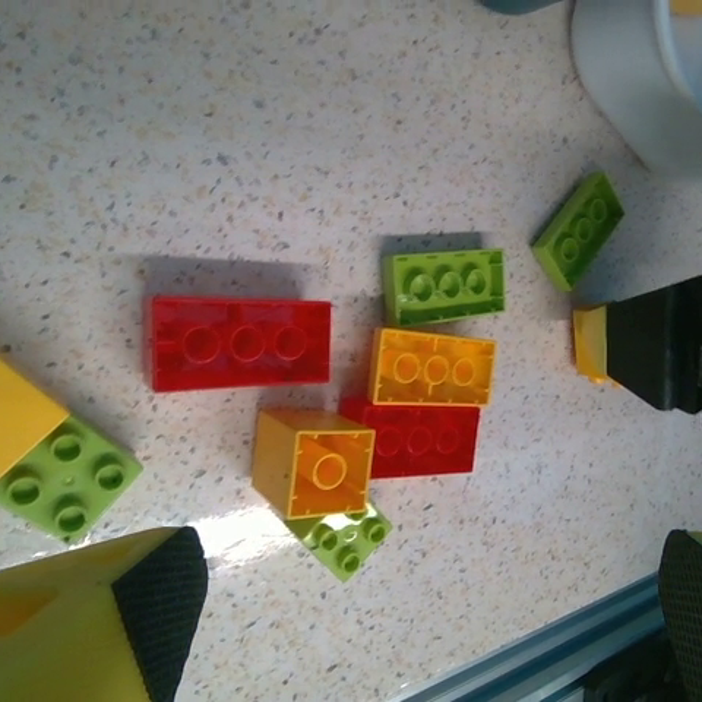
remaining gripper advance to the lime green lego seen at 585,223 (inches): 9.8
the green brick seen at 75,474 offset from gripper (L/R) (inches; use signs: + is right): -4.4
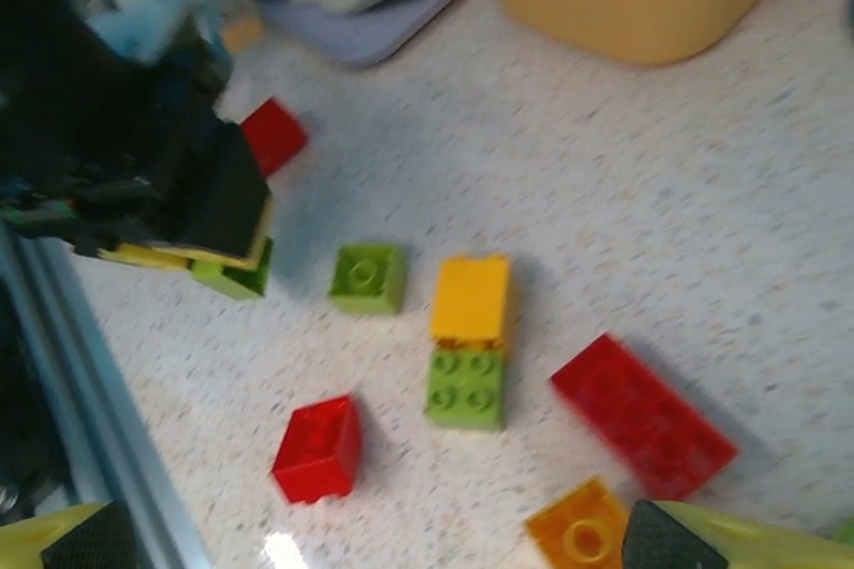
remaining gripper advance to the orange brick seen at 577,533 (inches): 3.0
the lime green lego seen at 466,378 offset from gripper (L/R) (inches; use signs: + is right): 1.6
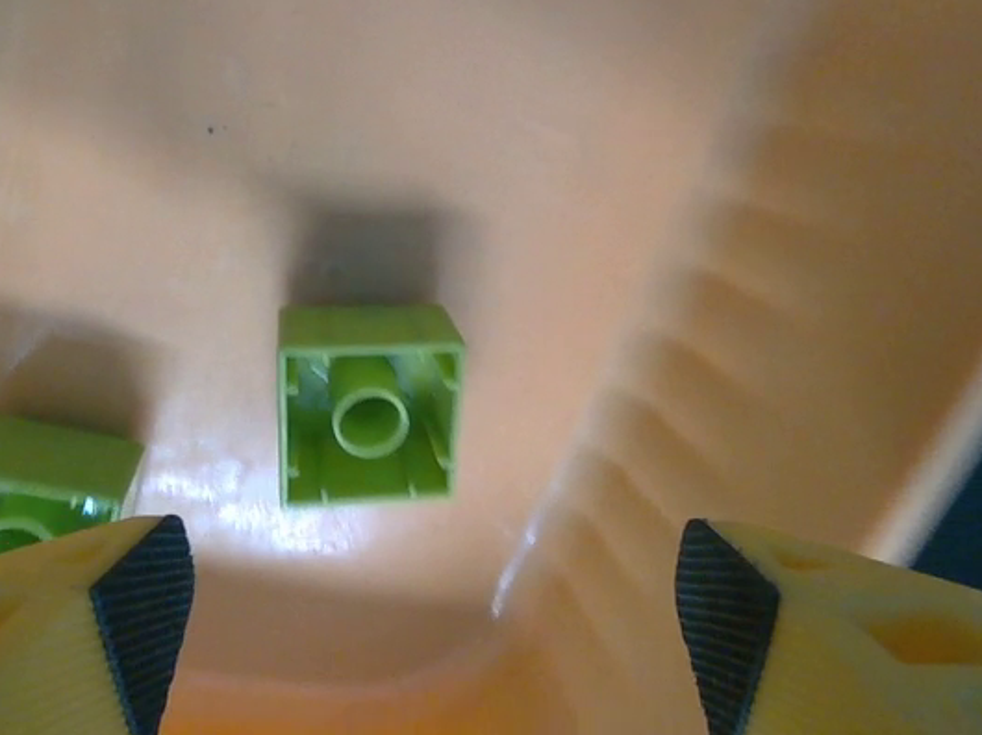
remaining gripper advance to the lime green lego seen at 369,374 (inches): 1.5
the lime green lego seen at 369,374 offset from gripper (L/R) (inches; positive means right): -0.5
